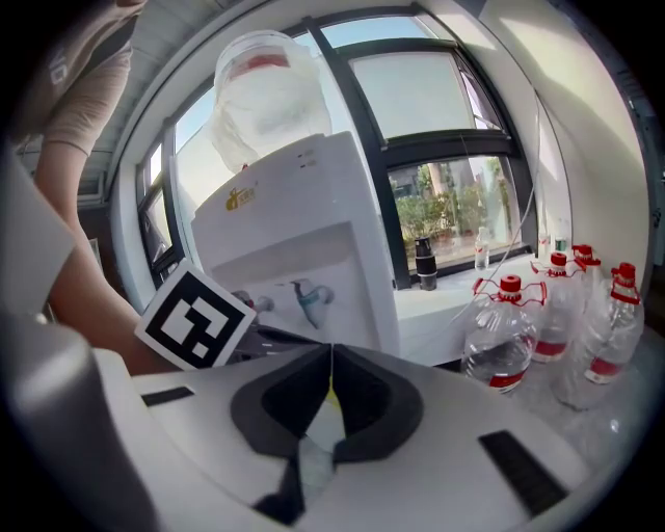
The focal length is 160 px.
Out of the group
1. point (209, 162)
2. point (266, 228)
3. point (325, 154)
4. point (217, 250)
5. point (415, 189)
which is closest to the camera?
point (325, 154)

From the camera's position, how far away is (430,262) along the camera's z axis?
2.035 feet

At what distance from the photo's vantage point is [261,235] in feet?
0.597

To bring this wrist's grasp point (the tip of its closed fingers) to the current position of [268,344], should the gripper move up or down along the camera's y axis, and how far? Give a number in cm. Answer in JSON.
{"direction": "down", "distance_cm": 3.6}

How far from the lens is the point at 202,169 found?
0.902m

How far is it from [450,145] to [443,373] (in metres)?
0.973

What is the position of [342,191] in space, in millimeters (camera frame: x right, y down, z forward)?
(8, -76, 151)

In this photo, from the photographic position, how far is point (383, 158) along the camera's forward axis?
0.640 metres

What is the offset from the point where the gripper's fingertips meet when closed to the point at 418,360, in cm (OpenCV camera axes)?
(35.1, 33.5, 44.0)

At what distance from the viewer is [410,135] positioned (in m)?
0.587

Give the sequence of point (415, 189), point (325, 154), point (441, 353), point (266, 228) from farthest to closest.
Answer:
point (415, 189)
point (441, 353)
point (266, 228)
point (325, 154)

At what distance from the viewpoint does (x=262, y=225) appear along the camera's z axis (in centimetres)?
17.8

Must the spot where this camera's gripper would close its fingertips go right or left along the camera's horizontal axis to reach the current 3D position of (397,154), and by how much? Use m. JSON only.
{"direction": "right", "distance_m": 0.304}

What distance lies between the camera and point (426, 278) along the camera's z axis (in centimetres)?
64.6

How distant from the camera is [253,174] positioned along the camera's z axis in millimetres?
162

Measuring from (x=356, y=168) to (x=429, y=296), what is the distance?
659mm

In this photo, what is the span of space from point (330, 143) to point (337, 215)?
76 mm

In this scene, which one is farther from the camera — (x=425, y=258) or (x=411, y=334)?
(x=425, y=258)

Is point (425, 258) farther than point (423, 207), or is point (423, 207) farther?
point (423, 207)

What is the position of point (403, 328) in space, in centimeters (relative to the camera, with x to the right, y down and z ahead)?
(26.1, 23.8, 54.3)

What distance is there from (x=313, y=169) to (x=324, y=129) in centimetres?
17.7

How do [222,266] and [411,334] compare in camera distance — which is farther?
[411,334]

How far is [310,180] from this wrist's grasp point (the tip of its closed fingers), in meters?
0.150

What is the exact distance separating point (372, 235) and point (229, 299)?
0.144m

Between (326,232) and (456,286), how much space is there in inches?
28.88

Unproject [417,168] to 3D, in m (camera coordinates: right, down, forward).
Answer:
(0.442, -0.521, 0.707)

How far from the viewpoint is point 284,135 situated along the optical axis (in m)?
0.200
